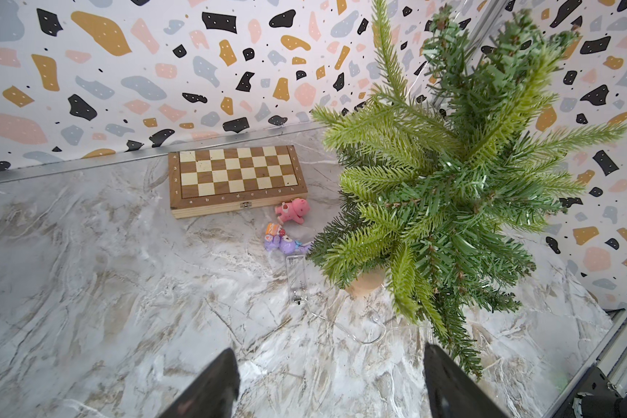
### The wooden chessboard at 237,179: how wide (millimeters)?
122mm wide.

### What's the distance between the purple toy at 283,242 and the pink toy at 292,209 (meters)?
Straight line: 0.067m.

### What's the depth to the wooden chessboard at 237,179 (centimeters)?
It's roughly 46.1cm from the lens.

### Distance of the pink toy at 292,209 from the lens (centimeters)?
Its depth is about 46.7cm.

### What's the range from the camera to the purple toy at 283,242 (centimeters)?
42.9cm, roughly.

